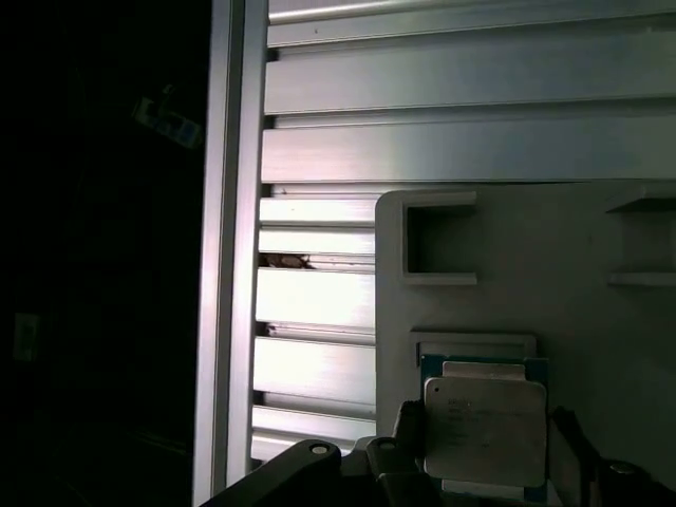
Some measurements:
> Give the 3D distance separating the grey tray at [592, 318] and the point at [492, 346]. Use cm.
approximately 4.5 cm
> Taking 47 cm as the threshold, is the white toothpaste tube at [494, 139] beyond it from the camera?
no white toothpaste tube visible
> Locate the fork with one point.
fork not found
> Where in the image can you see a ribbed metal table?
[423, 127]
